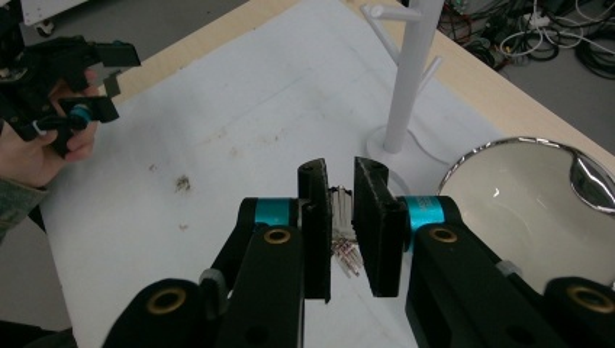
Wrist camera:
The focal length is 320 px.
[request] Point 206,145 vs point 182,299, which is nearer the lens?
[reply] Point 182,299
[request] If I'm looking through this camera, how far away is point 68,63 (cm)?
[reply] 32.0 cm
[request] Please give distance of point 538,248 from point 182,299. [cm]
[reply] 32.8 cm
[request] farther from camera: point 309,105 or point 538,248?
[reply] Point 309,105
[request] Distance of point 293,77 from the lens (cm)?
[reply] 43.7 cm
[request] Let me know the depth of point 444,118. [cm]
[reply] 37.8 cm
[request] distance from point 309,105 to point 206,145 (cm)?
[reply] 14.3 cm
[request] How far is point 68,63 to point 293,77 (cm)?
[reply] 25.4 cm
